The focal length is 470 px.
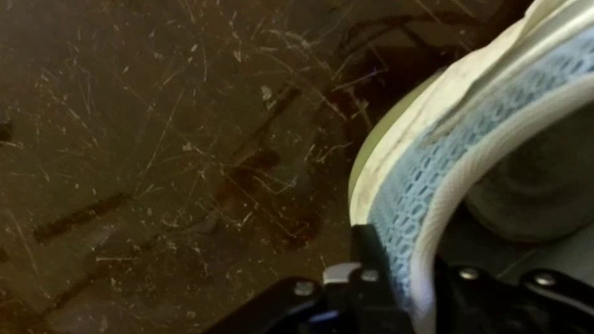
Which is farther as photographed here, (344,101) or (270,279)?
(270,279)

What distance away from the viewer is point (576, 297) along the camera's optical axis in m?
0.111

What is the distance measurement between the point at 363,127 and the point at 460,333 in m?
0.132

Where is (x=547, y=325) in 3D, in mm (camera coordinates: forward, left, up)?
(109, -59, -38)

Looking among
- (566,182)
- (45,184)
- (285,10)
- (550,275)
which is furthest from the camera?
(45,184)

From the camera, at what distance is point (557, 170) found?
181 mm

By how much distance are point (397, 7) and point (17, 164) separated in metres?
0.222

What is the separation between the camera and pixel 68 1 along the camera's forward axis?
0.242 meters

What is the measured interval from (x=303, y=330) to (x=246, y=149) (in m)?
0.136

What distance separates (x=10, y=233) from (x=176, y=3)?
17.1cm

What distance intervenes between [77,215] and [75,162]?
0.101ft

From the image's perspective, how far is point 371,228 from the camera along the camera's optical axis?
16.1 centimetres

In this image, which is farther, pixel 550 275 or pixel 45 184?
pixel 45 184

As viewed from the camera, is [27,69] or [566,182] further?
[27,69]

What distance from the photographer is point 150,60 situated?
239mm

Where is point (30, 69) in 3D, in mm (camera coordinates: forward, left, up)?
(255, 140, 51)

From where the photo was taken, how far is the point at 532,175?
18.4 centimetres

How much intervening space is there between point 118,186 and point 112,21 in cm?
8.5

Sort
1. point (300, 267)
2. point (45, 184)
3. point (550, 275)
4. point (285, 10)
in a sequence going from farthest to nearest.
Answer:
point (45, 184) → point (300, 267) → point (285, 10) → point (550, 275)

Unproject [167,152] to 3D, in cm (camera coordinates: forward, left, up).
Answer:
(24.8, 6.7, 0.7)

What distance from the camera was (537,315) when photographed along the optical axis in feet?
0.362

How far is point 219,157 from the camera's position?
24.2cm

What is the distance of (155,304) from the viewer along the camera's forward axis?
0.886ft
